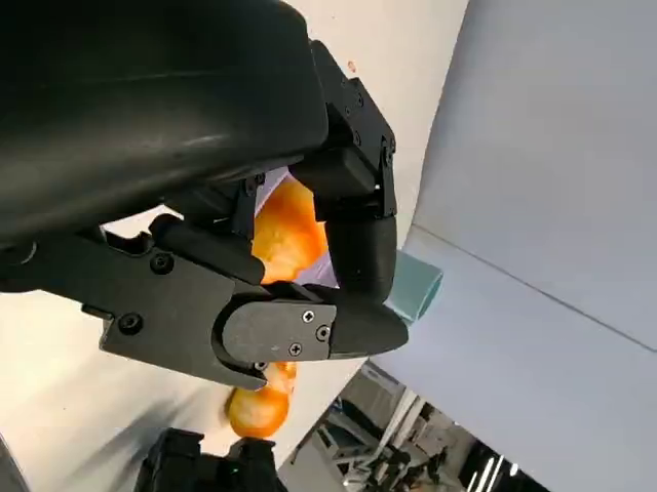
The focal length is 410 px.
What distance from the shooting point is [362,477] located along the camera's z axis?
2197mm

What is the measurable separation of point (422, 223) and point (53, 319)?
0.522 metres

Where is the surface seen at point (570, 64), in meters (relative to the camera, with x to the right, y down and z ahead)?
(0.241, -0.189, 0.408)

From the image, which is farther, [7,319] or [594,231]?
[594,231]

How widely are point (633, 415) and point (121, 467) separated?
2.000ft

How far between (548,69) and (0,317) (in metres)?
0.499

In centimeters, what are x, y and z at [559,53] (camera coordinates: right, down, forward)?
(23.2, -20.0, 41.0)

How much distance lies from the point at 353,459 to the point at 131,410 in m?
2.197

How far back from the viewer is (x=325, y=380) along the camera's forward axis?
0.708 m

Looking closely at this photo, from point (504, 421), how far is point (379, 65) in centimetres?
63.7

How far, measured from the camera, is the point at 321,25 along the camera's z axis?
0.868 feet

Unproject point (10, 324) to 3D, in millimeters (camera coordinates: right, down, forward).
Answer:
(-142, 34, 176)

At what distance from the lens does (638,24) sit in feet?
1.180

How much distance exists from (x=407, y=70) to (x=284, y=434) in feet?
1.812

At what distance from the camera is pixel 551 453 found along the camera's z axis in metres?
0.661

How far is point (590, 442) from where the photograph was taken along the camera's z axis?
23.57 inches

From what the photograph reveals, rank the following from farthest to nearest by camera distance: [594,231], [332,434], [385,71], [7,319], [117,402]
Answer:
[332,434], [594,231], [385,71], [117,402], [7,319]

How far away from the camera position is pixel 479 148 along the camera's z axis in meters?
0.513

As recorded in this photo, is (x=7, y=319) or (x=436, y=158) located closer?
(x=7, y=319)

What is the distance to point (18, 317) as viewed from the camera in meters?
0.178

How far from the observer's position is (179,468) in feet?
0.876

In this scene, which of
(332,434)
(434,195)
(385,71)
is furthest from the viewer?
(332,434)

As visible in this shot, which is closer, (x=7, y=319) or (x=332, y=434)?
(x=7, y=319)
